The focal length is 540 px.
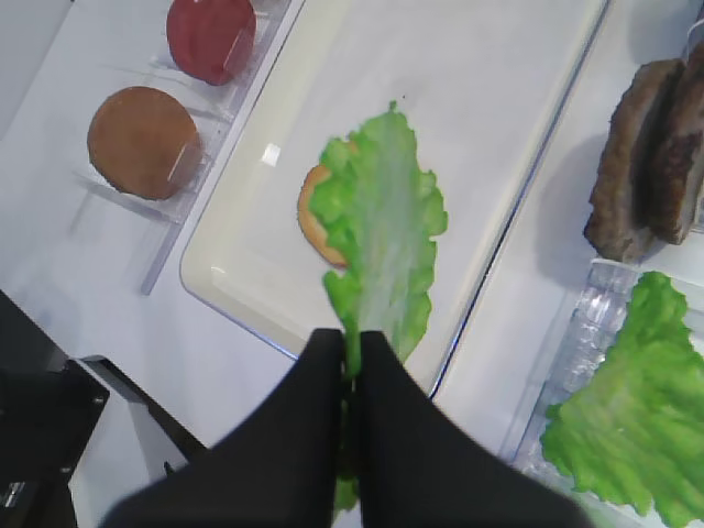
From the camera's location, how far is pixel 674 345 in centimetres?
18.8

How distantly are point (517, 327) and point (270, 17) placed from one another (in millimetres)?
379

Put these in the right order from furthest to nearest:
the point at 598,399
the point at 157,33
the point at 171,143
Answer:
the point at 157,33 > the point at 171,143 > the point at 598,399

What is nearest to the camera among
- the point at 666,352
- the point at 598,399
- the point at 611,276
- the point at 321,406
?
the point at 321,406

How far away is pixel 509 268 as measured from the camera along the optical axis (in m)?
0.320

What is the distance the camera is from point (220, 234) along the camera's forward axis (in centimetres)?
45.7

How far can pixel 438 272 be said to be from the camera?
1.122ft

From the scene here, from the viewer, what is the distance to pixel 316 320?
0.384 m

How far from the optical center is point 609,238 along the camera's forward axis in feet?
0.746

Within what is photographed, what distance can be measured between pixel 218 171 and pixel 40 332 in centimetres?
27.6

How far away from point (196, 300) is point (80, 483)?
22.6cm

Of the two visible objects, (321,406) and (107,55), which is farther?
(107,55)

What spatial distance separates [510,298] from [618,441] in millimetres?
106

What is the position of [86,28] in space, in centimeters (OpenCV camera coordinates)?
(-36.5, -29.8, 73.5)

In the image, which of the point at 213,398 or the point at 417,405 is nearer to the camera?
the point at 417,405

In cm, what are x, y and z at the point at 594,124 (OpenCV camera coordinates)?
(14.1, -7.2, 31.8)

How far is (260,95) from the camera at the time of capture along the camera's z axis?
451 mm

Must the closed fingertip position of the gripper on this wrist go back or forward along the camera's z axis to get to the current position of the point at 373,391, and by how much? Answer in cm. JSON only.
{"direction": "back", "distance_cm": 3.3}

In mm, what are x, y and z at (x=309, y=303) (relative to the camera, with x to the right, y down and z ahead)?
(-33, 41, 391)

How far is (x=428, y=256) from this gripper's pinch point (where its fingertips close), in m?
0.057

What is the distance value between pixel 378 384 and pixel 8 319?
665 millimetres

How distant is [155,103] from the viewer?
0.463 meters

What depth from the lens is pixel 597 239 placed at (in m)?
0.230

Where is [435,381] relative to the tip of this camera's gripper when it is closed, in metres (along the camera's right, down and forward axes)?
(0.048, 0.055, 0.199)

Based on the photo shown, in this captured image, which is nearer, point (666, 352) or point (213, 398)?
point (666, 352)

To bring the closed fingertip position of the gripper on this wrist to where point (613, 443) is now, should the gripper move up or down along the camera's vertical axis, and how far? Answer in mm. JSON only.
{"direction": "down", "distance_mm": 57}

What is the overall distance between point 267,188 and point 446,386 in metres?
0.224
